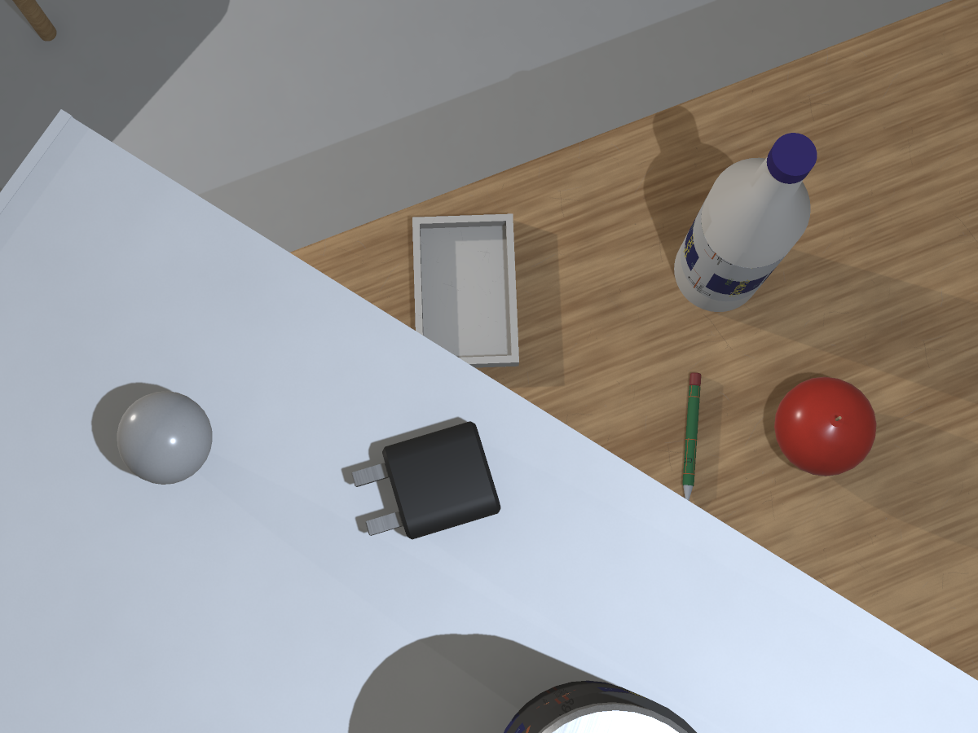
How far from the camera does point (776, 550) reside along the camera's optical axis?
1161mm

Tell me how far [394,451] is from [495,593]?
0.249ft

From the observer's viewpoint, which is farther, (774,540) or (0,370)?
(774,540)

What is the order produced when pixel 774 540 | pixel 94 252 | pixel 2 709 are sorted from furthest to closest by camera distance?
pixel 774 540 > pixel 94 252 > pixel 2 709

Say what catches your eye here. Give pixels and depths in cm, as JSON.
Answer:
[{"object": "bottle", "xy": [746, 226], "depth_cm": 99.5}, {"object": "pen", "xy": [691, 433], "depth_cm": 117.0}]

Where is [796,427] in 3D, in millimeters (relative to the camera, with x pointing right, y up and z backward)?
(250, -49, -1116)

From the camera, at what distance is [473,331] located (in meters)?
1.19

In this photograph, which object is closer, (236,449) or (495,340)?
(236,449)

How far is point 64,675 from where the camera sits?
588 mm

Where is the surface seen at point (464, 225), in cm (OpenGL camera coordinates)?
(-2.2, 12.4, -120.3)

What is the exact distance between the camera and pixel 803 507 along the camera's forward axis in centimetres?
116.8

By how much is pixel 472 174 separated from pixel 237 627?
162.1 centimetres

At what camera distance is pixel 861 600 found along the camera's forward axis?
1154mm

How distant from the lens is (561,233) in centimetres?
121.2

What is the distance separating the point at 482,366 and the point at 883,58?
1.518ft

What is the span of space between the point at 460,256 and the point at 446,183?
0.97 m

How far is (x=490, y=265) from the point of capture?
1.20 m

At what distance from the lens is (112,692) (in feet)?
1.93
